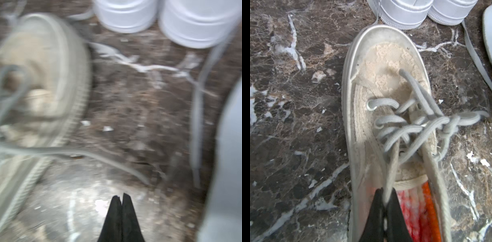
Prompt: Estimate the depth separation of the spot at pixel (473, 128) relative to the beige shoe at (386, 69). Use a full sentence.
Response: Taking the beige shoe at (386, 69) as the reference, the spot at pixel (473, 128) is farther away by 54 millimeters.

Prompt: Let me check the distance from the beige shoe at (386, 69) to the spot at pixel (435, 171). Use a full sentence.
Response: Going straight from the beige shoe at (386, 69) to the spot at pixel (435, 171) covers 93 millimeters.

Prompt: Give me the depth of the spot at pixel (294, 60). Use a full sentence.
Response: From the look of it, the spot at pixel (294, 60) is 164 millimeters from the camera.

